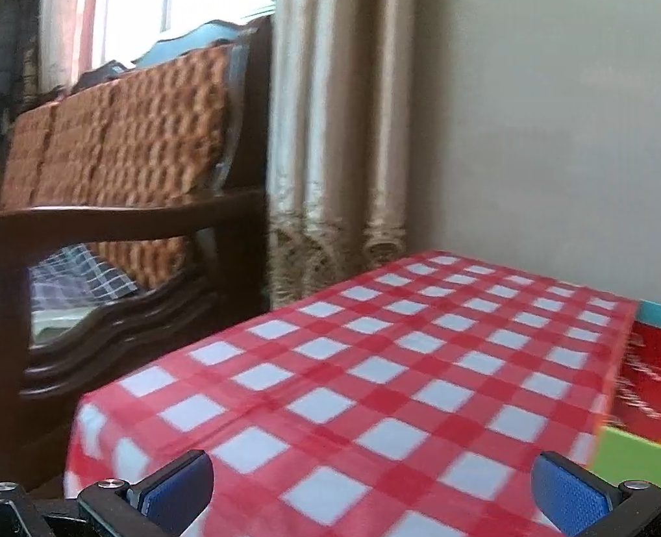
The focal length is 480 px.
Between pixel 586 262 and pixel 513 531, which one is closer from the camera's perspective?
pixel 513 531

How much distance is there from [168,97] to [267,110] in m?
0.25

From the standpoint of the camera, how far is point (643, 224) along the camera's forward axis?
54.3 cm

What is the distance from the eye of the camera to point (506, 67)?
2.060 ft

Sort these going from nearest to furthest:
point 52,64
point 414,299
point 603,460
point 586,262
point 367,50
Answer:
1. point 603,460
2. point 414,299
3. point 586,262
4. point 367,50
5. point 52,64

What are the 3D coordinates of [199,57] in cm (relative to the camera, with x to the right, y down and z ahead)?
(-25.3, -40.8, 84.6)

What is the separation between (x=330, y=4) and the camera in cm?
61.7

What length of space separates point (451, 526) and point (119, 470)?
201 mm

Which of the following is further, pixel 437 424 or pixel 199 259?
pixel 199 259

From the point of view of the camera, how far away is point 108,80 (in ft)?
3.82

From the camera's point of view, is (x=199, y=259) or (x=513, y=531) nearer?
(x=513, y=531)

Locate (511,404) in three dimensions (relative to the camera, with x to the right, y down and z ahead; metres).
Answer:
(0.124, 0.091, 0.305)

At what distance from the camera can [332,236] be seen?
0.69m

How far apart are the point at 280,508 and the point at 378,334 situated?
215mm

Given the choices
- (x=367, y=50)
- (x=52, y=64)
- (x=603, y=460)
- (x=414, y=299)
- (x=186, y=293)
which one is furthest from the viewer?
(x=52, y=64)

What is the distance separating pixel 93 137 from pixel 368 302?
985 millimetres

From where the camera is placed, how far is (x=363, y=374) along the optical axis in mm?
345

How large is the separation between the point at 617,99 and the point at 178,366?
60.6cm

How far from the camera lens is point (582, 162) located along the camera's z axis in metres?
0.58

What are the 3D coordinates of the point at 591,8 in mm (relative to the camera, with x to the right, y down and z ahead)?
(343, -375, 530)

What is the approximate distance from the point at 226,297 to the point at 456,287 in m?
0.41

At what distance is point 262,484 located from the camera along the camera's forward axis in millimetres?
230

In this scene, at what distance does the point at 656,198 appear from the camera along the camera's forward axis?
527mm
